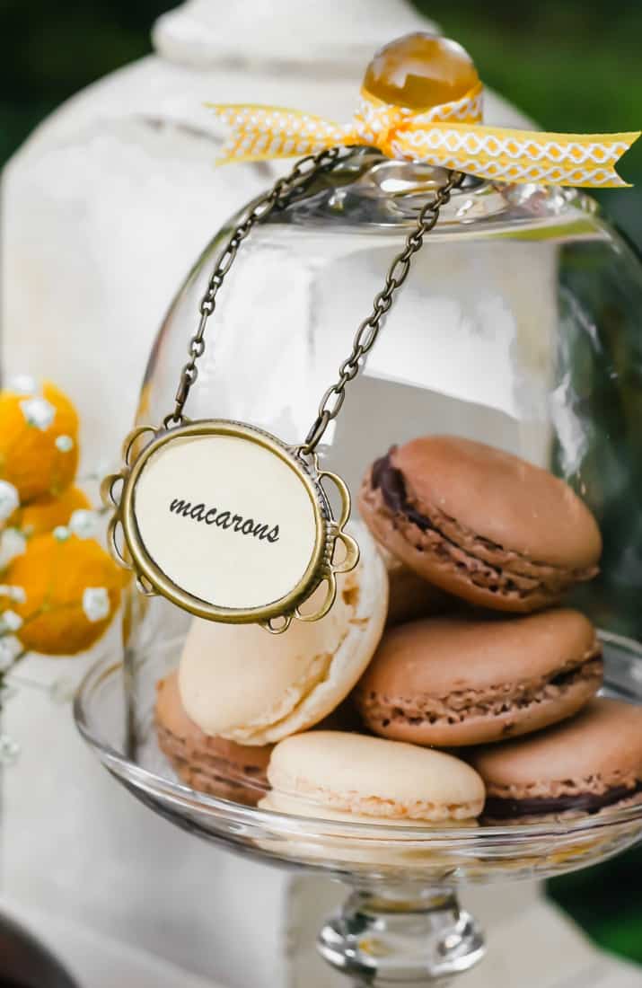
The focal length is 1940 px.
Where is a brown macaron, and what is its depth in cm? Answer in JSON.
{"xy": [479, 677], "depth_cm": 35.1}
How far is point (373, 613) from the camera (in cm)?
36.0
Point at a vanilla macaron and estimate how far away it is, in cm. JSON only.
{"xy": [371, 780], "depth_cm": 34.6}
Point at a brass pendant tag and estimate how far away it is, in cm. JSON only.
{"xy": [229, 524], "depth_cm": 34.0}
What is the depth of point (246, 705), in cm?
35.9
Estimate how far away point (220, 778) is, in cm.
37.0
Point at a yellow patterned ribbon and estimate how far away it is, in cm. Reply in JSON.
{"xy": [427, 141], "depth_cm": 36.4}
